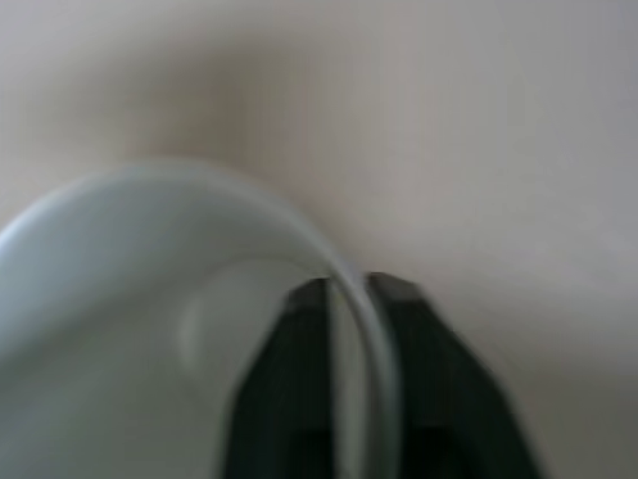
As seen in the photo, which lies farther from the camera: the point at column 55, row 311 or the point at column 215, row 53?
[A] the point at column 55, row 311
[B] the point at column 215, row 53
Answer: [B] the point at column 215, row 53
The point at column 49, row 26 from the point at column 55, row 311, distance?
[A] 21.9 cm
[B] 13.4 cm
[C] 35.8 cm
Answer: [B] 13.4 cm
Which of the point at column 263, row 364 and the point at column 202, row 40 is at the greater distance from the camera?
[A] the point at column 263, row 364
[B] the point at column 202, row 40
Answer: [B] the point at column 202, row 40
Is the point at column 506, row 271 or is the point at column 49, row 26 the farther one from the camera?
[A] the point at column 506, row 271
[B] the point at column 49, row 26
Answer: [B] the point at column 49, row 26
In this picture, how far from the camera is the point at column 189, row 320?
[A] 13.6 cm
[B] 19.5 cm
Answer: [A] 13.6 cm
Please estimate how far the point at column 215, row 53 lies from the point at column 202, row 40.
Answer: 0.7 cm
